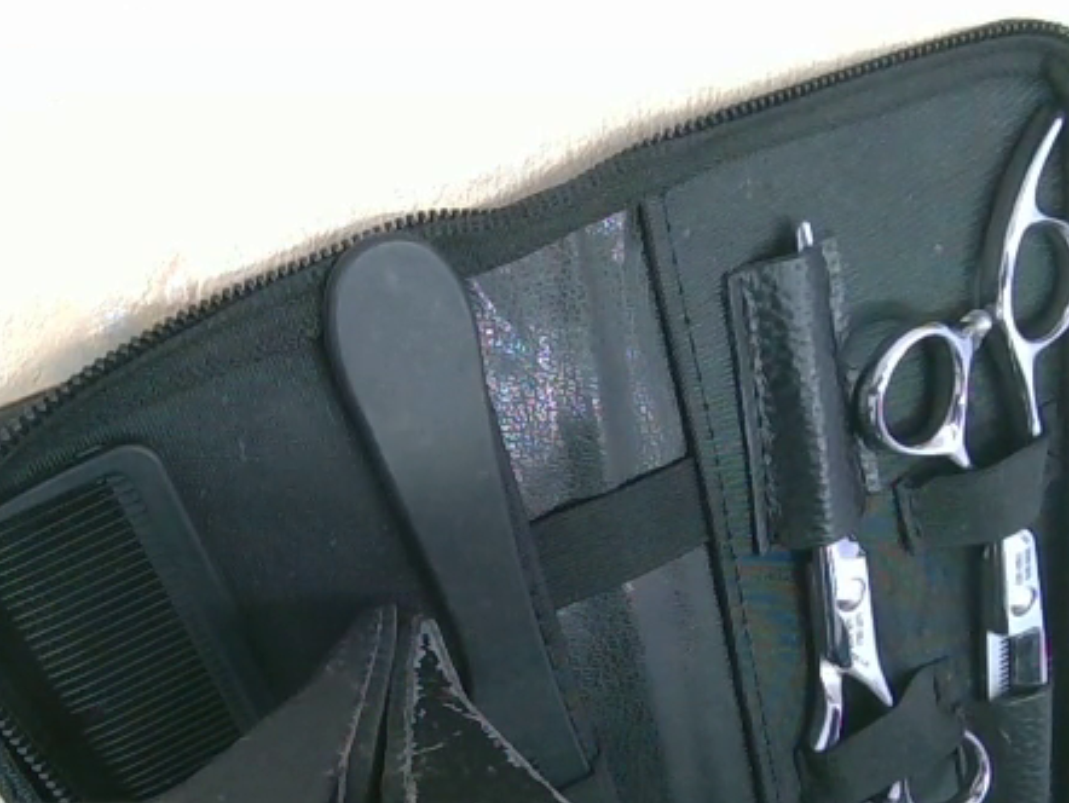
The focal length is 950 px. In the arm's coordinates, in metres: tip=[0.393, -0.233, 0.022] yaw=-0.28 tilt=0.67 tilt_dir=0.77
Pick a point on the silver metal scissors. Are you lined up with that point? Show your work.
Silver metal scissors: at (1017, 214)
Going straight down, the gripper lands at: (376, 613)
Error right in the image ≈ 0.114 m
Error up in the image ≈ 0.066 m
Image right, in the arm's axes = (cos(yaw), sin(yaw)) = (cos(-0.28), sin(-0.28)) = (0.961, -0.276)
Image up, in the arm's axes = (-sin(yaw), cos(yaw)) = (0.276, 0.961)
Move = error right · image right + error up · image up = 0.114 · (0.961, -0.276) + 0.066 · (0.276, 0.961) = (0.128, 0.032) m
Goal = tip + move = (0.393, -0.233) + (0.128, 0.032) = (0.521, -0.201) m
Length of the move = √(0.128² + 0.032²) = 0.132 m
Lined up (within 0.02 m)? 0.132 ≥ 0.02, so no
